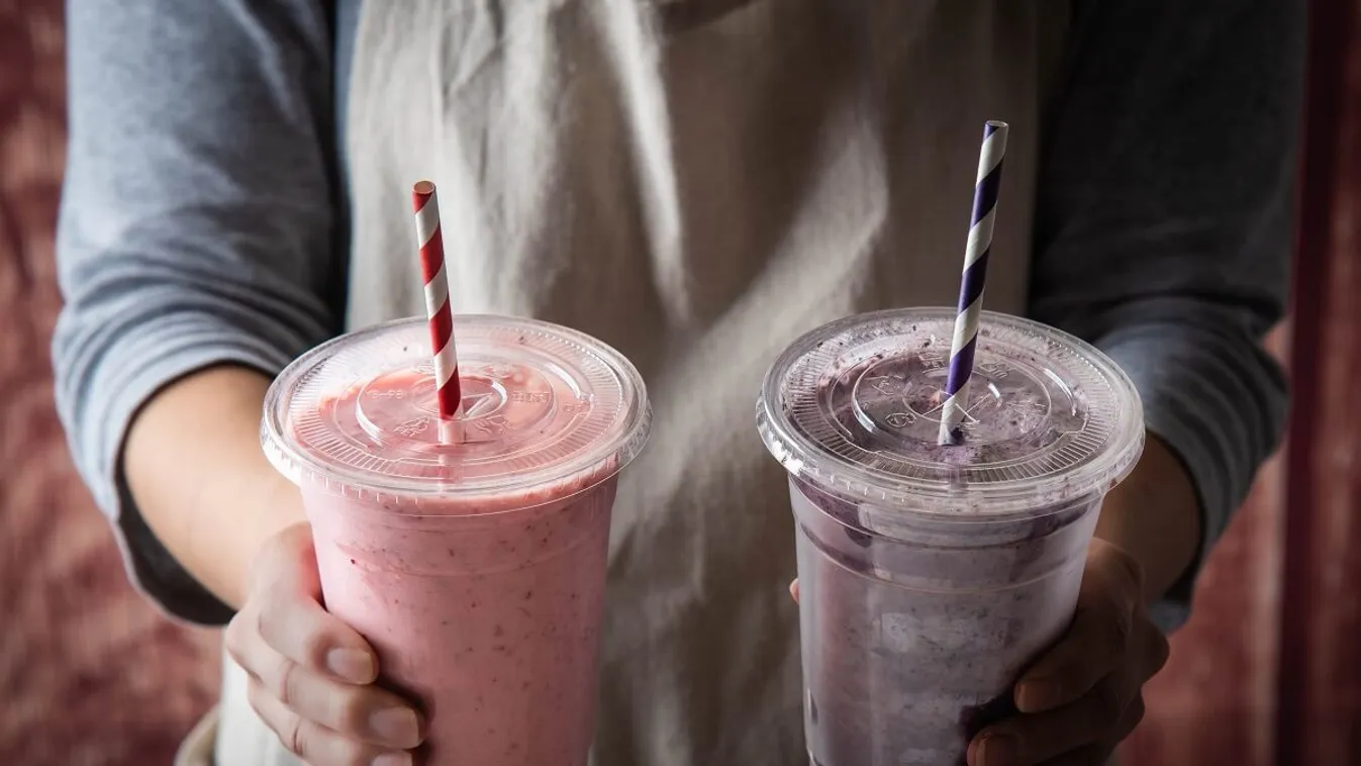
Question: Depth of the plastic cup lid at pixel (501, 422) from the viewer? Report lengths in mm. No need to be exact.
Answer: 471 millimetres, roughly.

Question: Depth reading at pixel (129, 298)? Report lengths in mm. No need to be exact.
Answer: Its depth is about 573 millimetres.

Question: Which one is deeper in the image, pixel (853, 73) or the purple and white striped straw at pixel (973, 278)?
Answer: My answer is pixel (853, 73).

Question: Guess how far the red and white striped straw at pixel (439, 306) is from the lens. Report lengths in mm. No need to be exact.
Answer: It's roughly 450 millimetres from the lens.

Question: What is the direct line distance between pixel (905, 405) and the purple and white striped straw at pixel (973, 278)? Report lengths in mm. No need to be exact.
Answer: Roughly 45 millimetres.

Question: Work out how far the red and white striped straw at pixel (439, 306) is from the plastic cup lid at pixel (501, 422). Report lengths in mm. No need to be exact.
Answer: I get 38 millimetres.

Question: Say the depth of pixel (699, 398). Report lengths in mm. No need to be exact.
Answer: It's roughly 576 millimetres from the lens.

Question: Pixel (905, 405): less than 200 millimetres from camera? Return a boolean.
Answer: false

